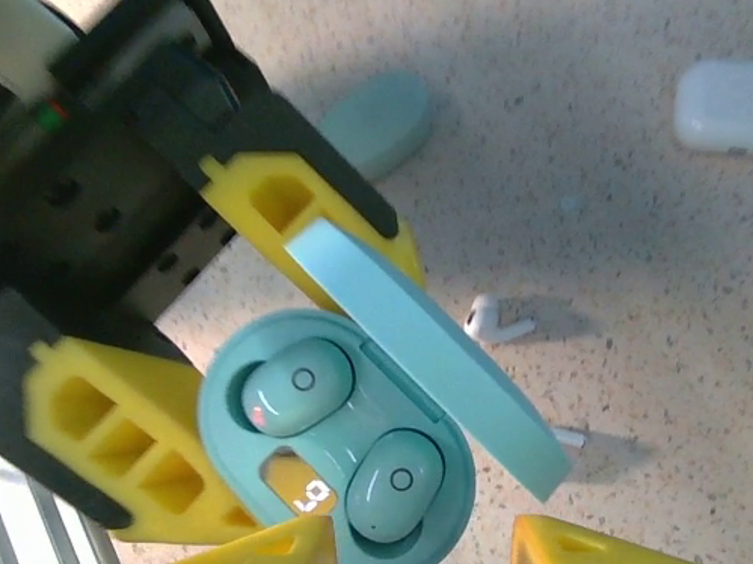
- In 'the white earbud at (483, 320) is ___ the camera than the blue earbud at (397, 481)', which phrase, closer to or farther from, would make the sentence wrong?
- closer to
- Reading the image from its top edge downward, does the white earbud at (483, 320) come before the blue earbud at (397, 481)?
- yes
